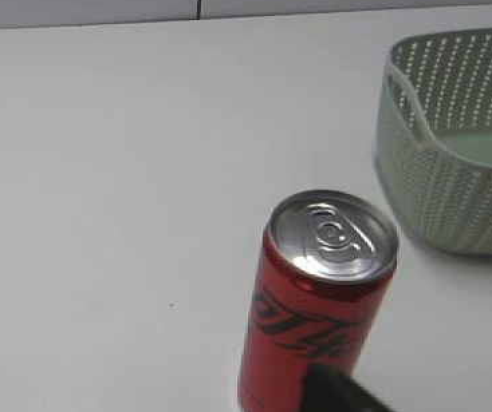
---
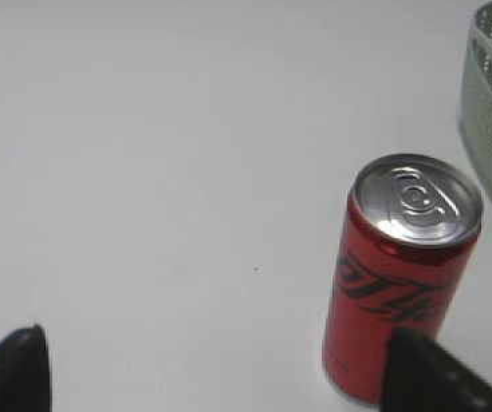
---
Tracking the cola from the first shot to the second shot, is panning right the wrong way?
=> no
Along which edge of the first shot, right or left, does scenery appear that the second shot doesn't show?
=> right
